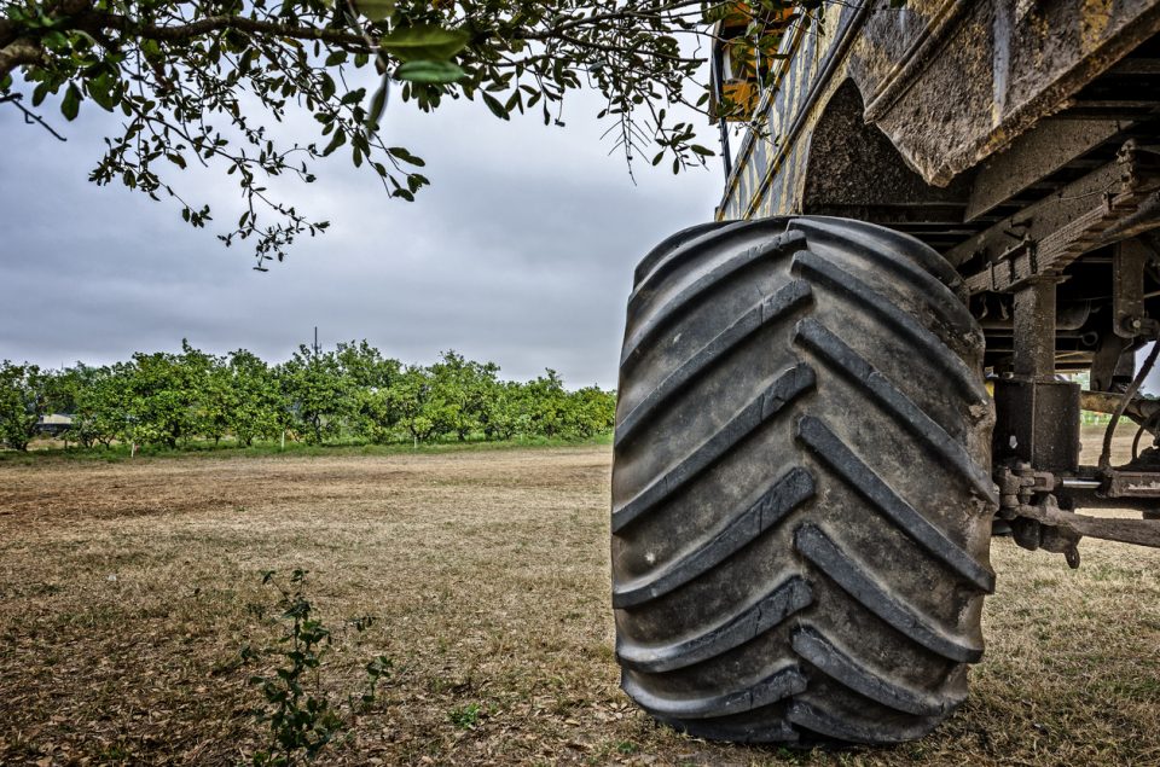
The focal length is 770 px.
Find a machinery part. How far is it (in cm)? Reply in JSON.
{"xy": [800, 486], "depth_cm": 211.3}
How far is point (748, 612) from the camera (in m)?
2.15
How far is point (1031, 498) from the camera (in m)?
2.76
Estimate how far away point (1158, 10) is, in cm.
145.0
